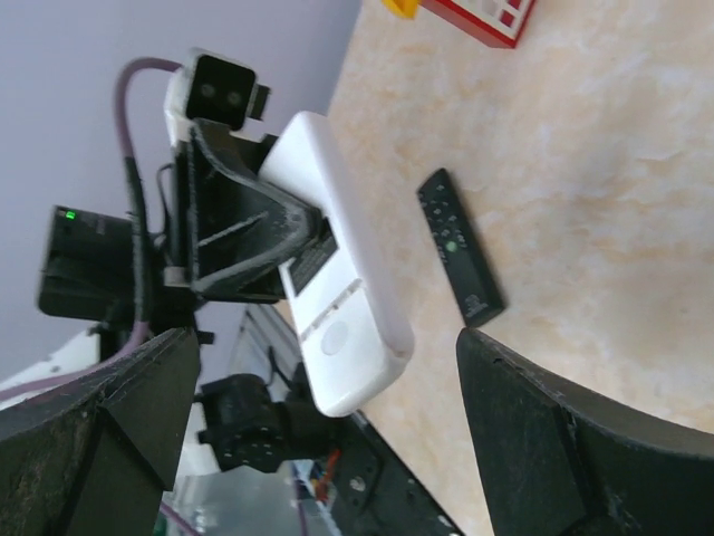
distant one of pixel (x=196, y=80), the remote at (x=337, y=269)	pixel (x=196, y=80)
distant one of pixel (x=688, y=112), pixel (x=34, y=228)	pixel (x=34, y=228)
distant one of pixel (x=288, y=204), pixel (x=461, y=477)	pixel (x=461, y=477)
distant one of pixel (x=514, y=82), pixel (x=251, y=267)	pixel (x=514, y=82)
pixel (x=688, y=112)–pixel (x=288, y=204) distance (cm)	26
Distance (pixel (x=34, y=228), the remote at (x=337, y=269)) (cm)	58
